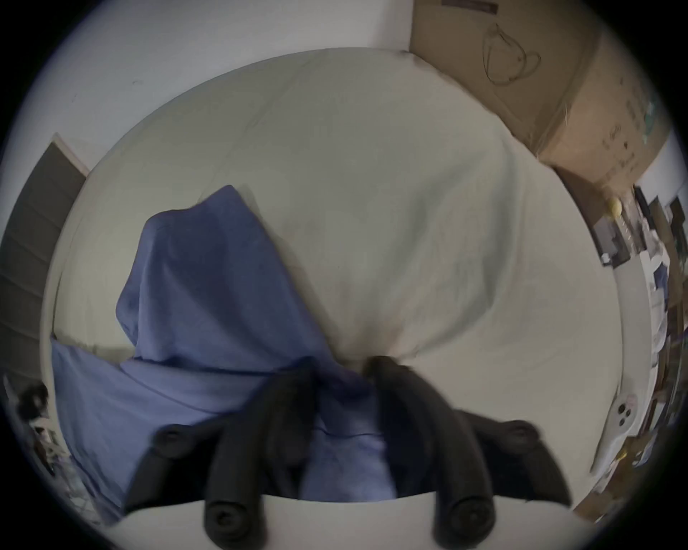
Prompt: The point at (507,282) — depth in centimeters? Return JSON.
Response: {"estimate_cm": 11}

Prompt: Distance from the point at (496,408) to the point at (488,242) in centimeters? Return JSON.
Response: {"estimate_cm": 11}

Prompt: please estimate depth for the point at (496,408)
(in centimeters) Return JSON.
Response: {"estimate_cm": 8}

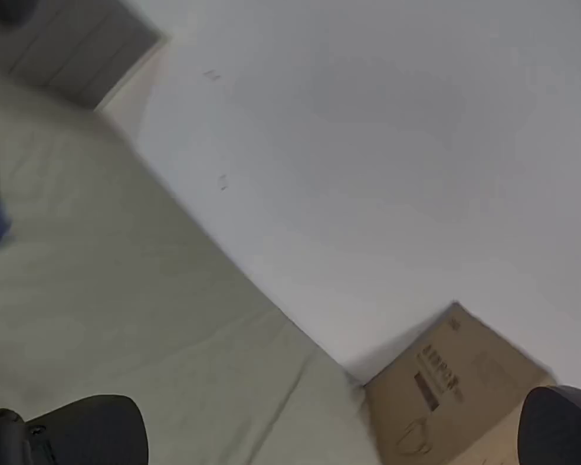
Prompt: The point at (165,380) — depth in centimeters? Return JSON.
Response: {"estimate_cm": 46}

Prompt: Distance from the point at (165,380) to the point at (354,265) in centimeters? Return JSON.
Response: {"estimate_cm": 82}

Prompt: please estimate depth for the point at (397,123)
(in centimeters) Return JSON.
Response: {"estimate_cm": 110}

